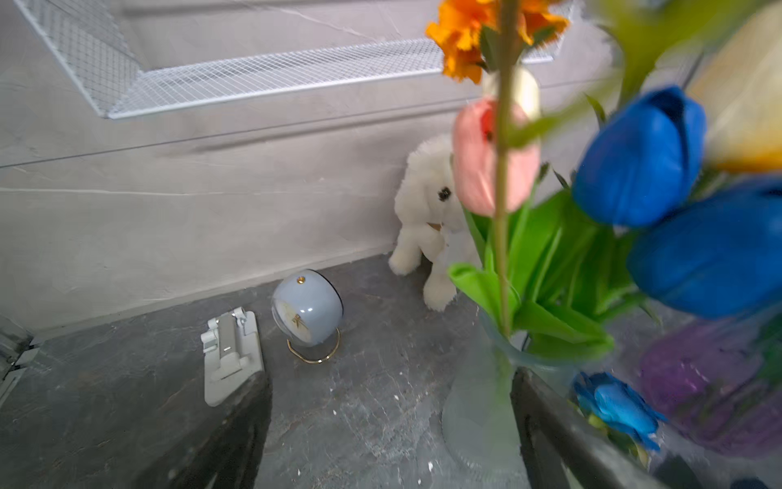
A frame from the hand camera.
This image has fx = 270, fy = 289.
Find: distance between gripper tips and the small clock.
About 0.244 meters

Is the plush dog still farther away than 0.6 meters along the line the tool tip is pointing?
Nope

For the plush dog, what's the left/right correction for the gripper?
Right 0.049 meters

